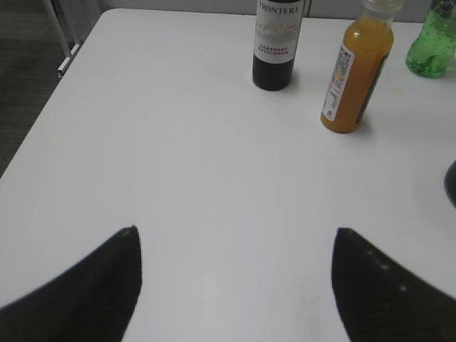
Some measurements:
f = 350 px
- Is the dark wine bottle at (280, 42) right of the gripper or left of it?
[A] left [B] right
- B
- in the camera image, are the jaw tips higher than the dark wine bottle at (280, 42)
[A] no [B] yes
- A
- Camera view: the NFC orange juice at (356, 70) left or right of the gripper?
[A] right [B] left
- A
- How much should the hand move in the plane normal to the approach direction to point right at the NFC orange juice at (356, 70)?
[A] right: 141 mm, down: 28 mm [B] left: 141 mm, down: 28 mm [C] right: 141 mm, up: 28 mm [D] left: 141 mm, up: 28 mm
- C
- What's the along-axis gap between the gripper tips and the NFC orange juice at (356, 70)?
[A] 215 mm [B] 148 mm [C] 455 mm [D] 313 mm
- D
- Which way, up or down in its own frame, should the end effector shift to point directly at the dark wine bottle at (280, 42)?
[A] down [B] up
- B
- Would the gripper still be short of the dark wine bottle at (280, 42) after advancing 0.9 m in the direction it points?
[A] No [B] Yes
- A
